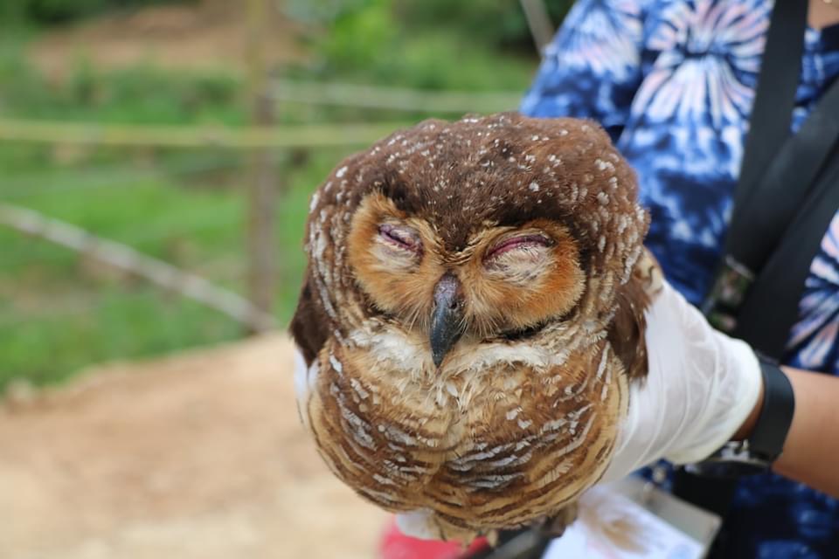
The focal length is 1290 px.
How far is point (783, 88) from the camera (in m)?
0.746
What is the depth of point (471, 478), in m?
0.651
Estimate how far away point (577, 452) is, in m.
0.651
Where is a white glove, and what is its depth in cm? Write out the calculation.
Pixel: (685, 389)
Opposite edges: (619, 478), (710, 326)
Size in pixels = sqrt((710 - 619)^2 + (478 - 326)^2) = 177 px
True size: about 9.7 cm
Depth = focal length * true size / size in pixels = 1290 * 9.7 / 177 = 70.7 cm
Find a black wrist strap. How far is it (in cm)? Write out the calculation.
Pixel: (773, 413)
Opposite edges: (767, 462), (777, 364)
Size in pixels = sqrt((777 - 767)^2 + (462 - 364)^2) = 99 px
True size: about 5.4 cm
Depth = focal length * true size / size in pixels = 1290 * 5.4 / 99 = 70.4 cm
